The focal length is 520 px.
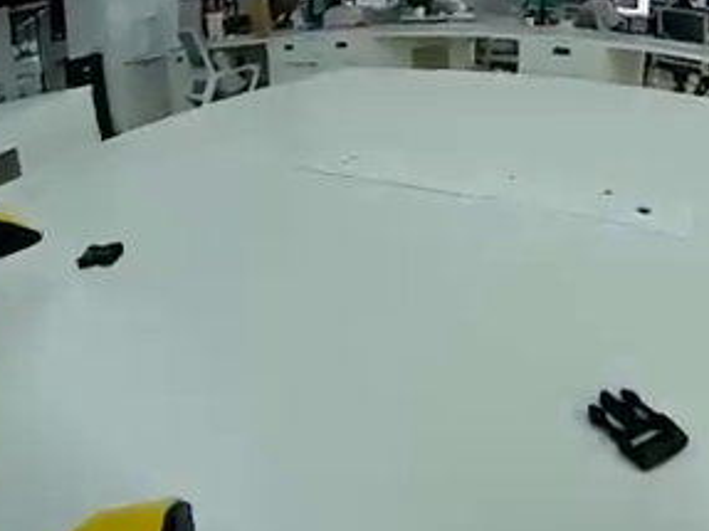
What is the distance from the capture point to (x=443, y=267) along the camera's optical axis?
23.7 centimetres

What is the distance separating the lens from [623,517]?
0.109m

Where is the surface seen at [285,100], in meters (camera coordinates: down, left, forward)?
(-0.239, 0.108, 0.734)

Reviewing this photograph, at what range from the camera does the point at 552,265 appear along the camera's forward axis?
0.228 metres

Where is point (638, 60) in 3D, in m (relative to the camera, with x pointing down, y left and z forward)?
(-0.952, -1.221, 1.958)

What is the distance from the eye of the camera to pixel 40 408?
18.2 centimetres

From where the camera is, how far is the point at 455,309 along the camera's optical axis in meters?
0.206

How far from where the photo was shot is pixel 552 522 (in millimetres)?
114

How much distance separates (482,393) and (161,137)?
22.87 inches

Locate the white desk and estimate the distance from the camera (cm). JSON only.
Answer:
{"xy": [428, 314], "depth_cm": 20.5}

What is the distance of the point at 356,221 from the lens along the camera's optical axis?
0.297 m

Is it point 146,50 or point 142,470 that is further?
point 146,50

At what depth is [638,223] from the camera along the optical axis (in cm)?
25.7

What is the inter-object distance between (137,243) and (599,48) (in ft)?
6.507

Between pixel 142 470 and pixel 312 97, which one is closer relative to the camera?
pixel 142 470

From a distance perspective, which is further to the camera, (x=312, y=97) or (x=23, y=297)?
(x=312, y=97)

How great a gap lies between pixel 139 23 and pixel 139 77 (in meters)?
0.491

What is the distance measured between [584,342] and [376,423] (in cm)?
8.2
